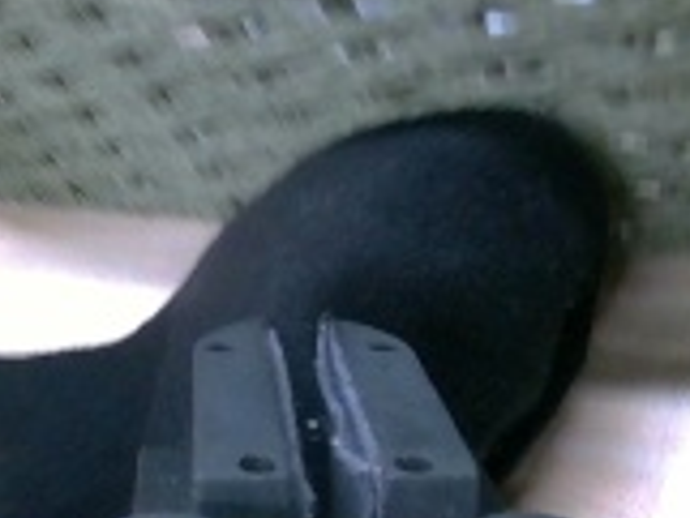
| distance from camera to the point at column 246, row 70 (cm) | 16.9 |
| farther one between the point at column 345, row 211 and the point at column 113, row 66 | point at column 113, row 66 |
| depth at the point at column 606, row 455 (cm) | 15.4 |
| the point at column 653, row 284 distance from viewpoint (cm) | 16.8 |
